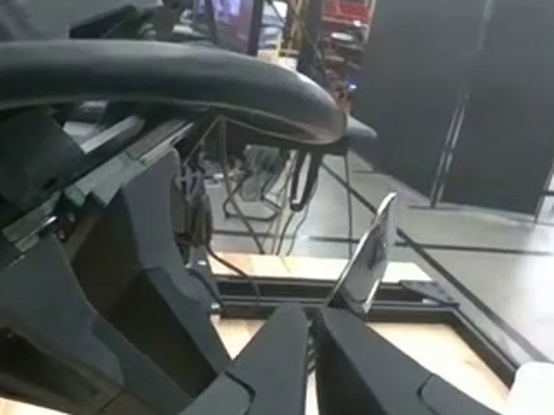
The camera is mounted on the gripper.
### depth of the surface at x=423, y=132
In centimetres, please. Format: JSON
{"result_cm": 418}

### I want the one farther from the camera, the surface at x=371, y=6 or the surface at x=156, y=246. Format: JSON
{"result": "surface at x=371, y=6"}

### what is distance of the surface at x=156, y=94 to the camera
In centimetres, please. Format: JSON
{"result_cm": 9}

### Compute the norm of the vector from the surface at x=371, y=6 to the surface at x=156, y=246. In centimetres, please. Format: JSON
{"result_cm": 461}

